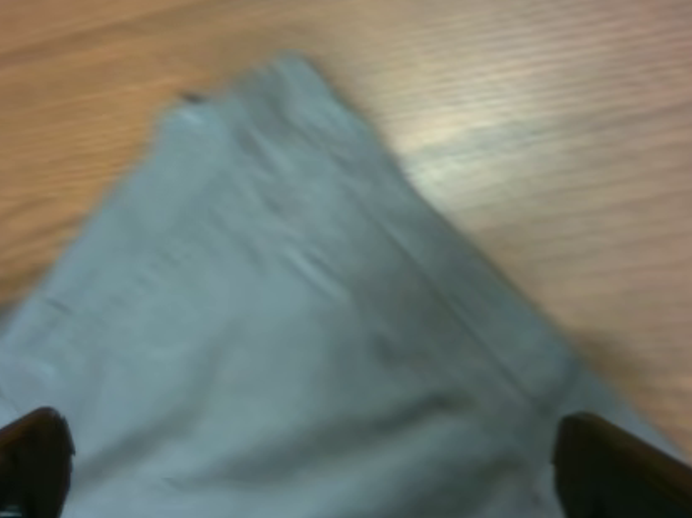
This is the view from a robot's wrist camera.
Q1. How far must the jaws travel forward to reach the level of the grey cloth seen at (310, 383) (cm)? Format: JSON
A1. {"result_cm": 16}

